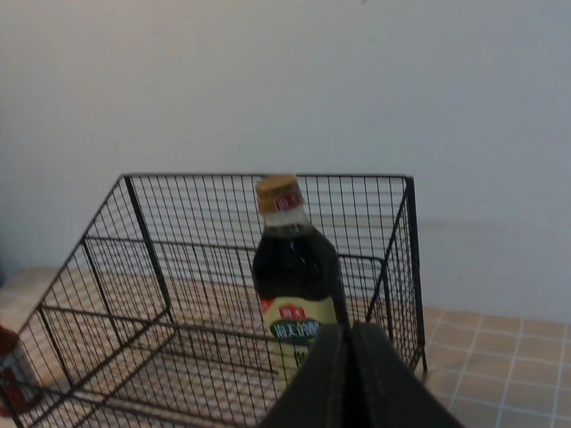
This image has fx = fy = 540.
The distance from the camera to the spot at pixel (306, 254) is 42 centimetres.
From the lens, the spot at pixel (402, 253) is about 55 centimetres away.
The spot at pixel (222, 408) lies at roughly 62 centimetres from the camera.
